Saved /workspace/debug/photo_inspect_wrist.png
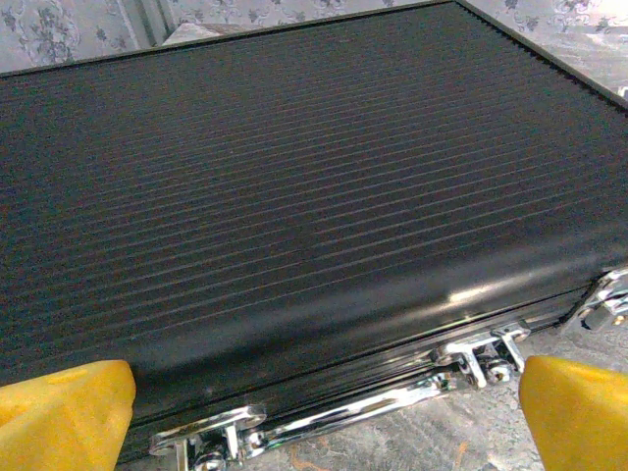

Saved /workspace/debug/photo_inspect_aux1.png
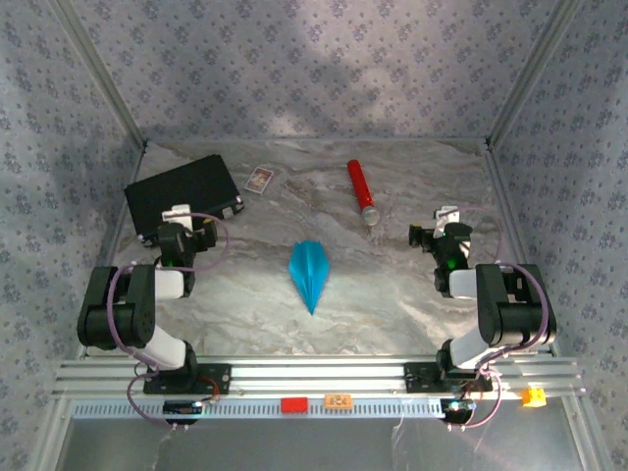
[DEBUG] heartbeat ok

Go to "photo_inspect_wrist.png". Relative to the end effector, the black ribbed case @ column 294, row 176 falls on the left.
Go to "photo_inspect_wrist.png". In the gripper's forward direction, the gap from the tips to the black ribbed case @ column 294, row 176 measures 6.4 cm.
